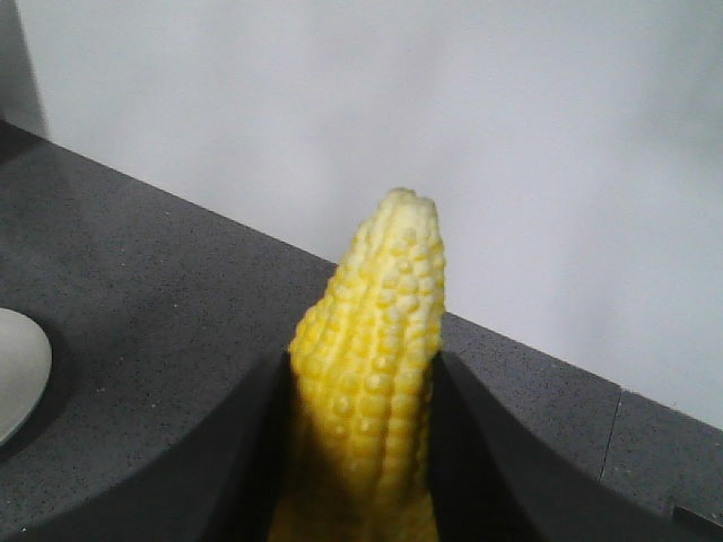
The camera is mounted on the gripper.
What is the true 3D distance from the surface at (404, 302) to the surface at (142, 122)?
My estimate is 0.647 m.
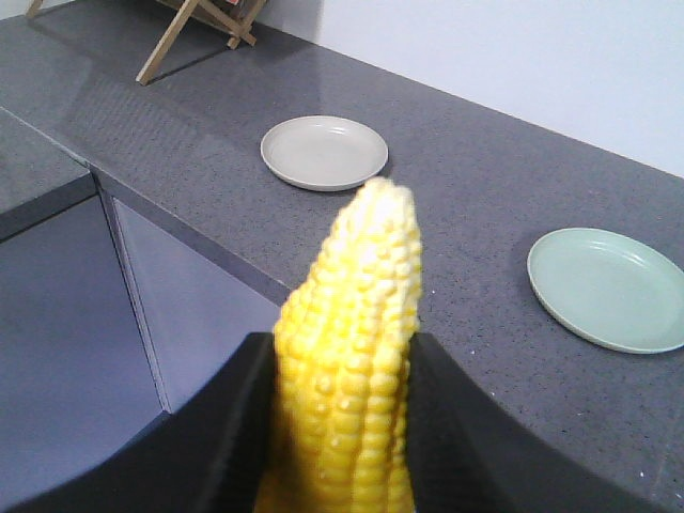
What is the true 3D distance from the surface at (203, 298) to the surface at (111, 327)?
My estimate is 0.383 m.
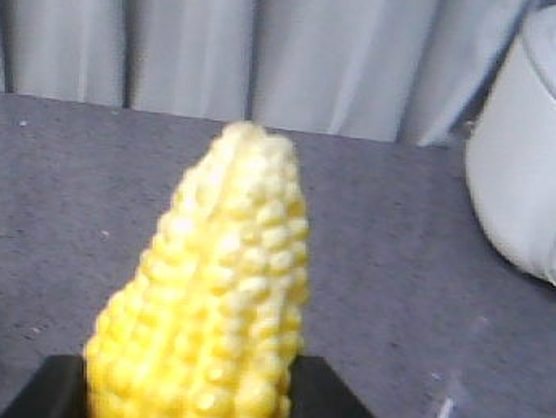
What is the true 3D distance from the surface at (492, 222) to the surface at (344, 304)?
My estimate is 0.139 m.
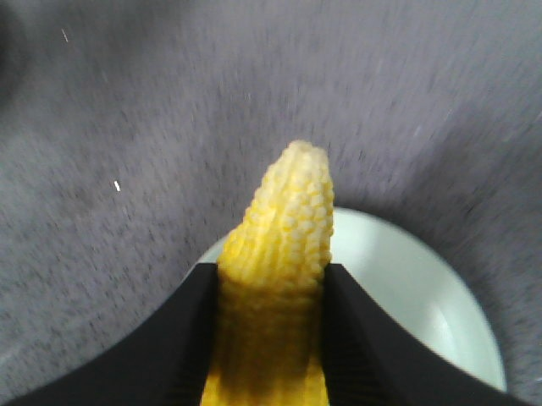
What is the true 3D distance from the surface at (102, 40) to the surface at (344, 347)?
My estimate is 0.369 m.
